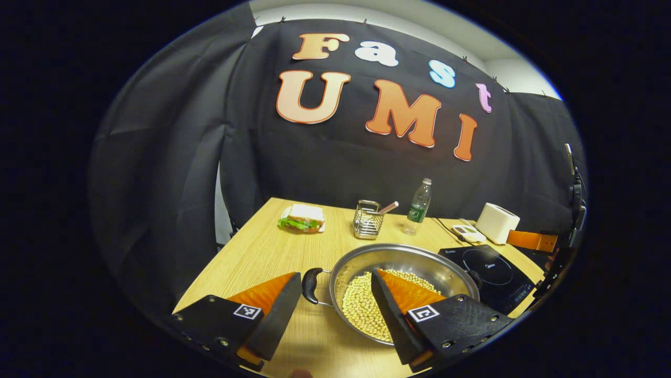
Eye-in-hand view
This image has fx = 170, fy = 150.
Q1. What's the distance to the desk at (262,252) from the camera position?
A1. It's roughly 13.4in from the lens.

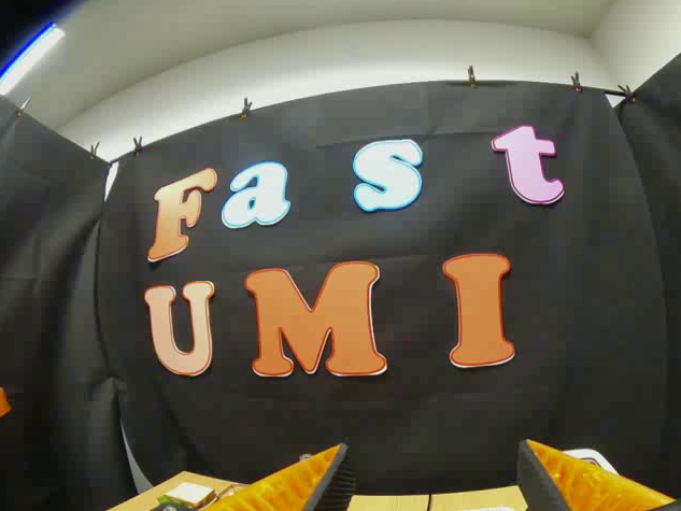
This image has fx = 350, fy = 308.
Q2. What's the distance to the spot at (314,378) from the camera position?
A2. It's roughly 33.5in from the lens.

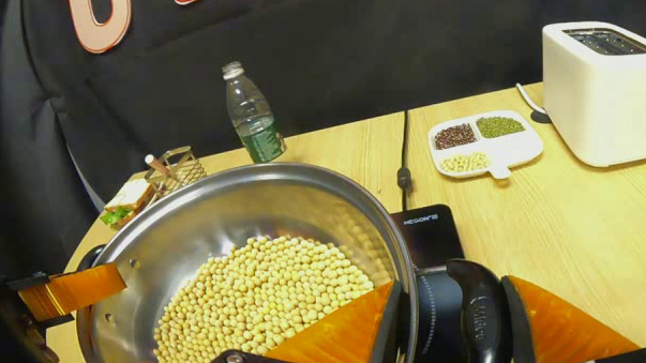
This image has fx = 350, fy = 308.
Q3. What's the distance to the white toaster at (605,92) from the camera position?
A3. It's roughly 9.8in from the lens.

